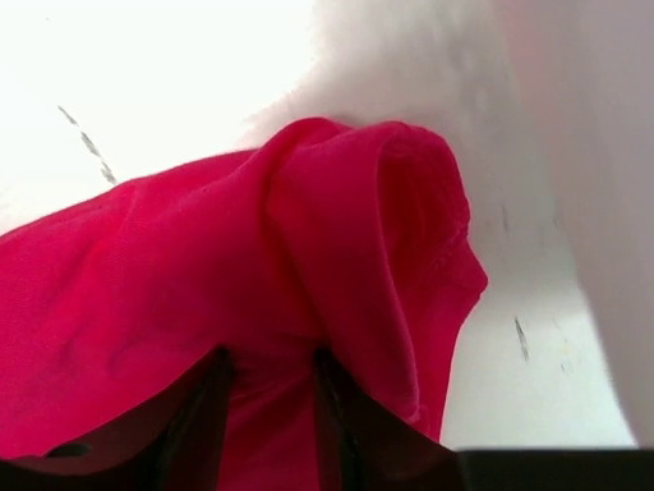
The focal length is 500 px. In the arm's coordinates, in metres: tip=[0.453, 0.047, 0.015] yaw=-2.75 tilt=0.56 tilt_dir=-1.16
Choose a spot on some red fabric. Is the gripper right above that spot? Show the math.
Red fabric: pixel (321, 237)
Where the gripper would land: (270, 361)
Offset right in the image ≈ 0.014 m
Offset up in the image ≈ 0.041 m
Image right, in the arm's axes = (cos(yaw), sin(yaw)) = (cos(-2.75), sin(-2.75)) = (-0.924, -0.382)
Image up, in the arm's axes = (-sin(yaw), cos(yaw)) = (0.382, -0.924)
Move = offset right * image right + offset up * image up = 0.014 * (-0.924, -0.382) + 0.041 * (0.382, -0.924) = (0.003, -0.043) m
New position = tip + move = (0.453, 0.047) + (0.003, -0.043) = (0.456, 0.004) m
Length of the move = sqrt(0.003^2 + (-0.043)^2) = 0.043 m
Lined up (within 0.02 m)? 0.043 >= 0.02, so no
